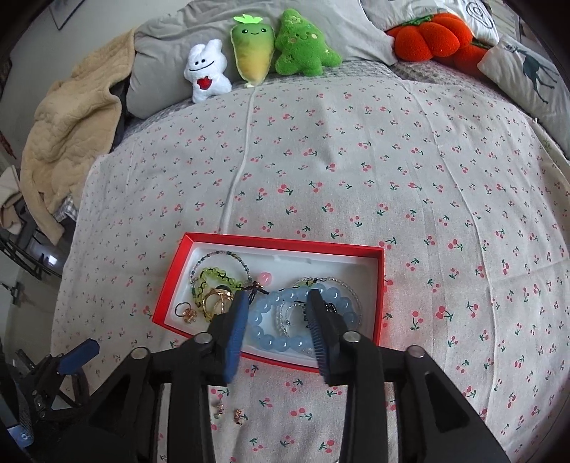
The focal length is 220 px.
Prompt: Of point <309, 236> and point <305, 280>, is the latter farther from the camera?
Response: no

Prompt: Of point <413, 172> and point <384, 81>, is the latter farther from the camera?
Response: yes

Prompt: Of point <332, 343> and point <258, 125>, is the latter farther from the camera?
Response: yes

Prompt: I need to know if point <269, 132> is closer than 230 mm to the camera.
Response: no

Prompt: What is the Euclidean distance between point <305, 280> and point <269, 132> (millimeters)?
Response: around 251 mm

